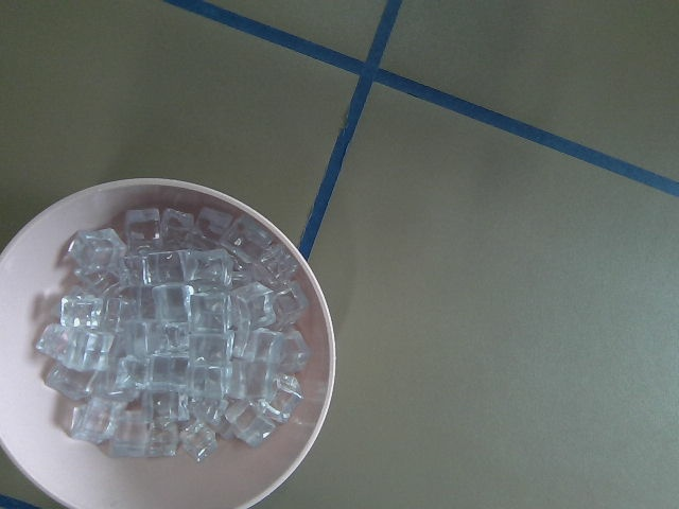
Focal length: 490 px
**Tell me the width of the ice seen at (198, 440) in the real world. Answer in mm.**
Around 24 mm

